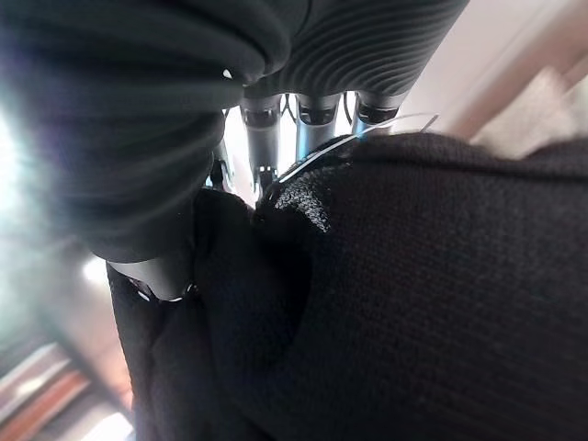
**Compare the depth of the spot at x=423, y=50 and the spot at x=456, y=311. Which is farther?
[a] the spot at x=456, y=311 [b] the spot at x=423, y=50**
[b] the spot at x=423, y=50

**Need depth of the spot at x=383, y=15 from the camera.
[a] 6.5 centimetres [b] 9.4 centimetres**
[a] 6.5 centimetres

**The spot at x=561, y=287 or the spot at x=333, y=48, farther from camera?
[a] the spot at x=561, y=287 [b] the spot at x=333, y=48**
[b] the spot at x=333, y=48

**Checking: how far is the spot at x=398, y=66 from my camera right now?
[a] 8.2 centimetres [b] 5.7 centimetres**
[a] 8.2 centimetres

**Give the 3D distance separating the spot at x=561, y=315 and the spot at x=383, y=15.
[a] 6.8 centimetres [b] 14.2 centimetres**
[a] 6.8 centimetres

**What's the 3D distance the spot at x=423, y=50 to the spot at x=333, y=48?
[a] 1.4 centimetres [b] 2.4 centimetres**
[b] 2.4 centimetres

